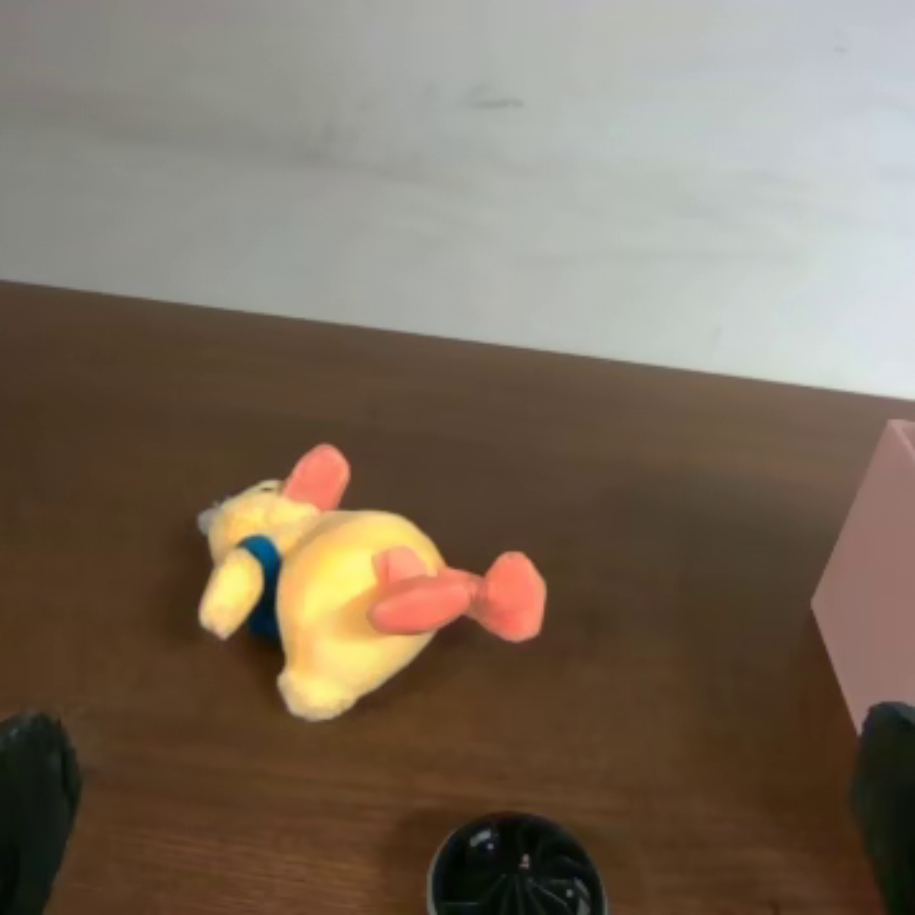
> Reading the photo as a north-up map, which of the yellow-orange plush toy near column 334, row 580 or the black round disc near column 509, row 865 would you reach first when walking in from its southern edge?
the black round disc
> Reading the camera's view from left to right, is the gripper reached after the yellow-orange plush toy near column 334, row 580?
yes
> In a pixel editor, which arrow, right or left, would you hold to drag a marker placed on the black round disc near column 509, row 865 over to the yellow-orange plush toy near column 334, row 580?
left
